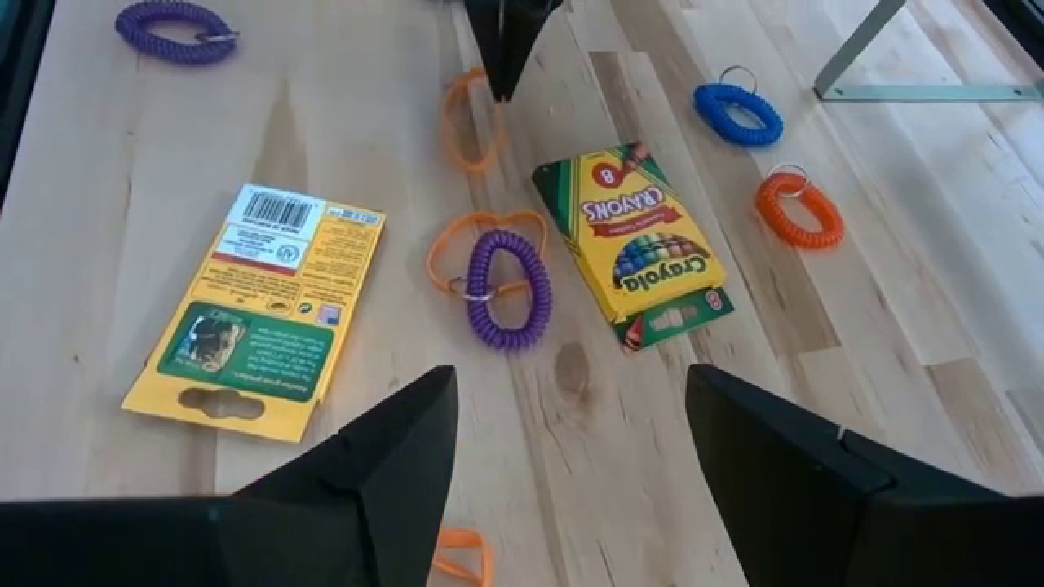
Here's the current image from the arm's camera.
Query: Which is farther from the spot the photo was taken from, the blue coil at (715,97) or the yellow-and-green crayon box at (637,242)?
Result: the blue coil
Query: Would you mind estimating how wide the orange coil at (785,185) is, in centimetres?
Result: 5.5 cm
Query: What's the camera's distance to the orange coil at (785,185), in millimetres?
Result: 325 mm
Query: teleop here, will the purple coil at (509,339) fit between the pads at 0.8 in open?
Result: no
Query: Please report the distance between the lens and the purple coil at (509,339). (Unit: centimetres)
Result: 24.7 cm
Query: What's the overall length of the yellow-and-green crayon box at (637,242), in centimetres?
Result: 11.2 cm
